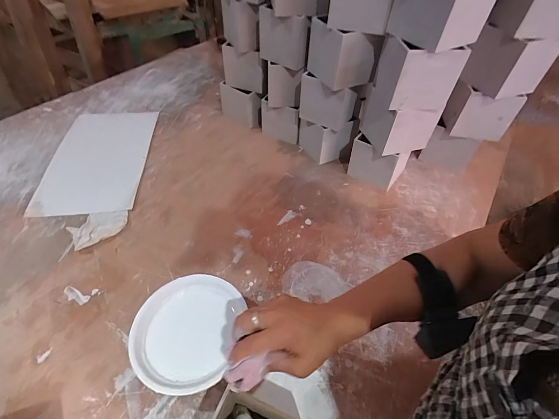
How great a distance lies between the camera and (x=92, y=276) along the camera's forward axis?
1.863 feet

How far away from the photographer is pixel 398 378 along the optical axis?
0.460 metres

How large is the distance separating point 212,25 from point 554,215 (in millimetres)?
2544

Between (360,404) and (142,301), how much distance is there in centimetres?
39.5

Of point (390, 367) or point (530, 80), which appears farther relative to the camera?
point (530, 80)

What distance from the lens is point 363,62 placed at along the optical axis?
60.2cm

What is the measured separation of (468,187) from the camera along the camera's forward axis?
0.744m

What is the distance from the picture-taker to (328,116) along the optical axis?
68.9 cm

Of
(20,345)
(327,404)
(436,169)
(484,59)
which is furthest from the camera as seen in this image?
(436,169)

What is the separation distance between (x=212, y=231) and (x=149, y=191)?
0.199 m

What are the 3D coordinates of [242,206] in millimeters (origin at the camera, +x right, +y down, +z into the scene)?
(-85, -8, 698)

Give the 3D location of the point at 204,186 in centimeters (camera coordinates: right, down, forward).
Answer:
(-17.9, -5.4, 72.1)

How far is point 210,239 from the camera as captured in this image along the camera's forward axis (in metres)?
0.635

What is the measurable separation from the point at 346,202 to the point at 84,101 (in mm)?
902

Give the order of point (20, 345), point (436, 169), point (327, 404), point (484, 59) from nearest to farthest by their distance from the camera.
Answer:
point (327, 404), point (20, 345), point (484, 59), point (436, 169)

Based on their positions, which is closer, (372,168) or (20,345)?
(20,345)

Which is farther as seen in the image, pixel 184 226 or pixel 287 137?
pixel 287 137

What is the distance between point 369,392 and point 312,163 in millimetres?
535

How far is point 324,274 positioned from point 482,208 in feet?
1.347

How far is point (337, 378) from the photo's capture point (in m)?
0.461

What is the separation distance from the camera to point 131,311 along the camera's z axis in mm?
523

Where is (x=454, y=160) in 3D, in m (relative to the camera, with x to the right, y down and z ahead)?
(0.448, -0.127, 0.770)

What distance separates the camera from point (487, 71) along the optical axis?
0.602 metres
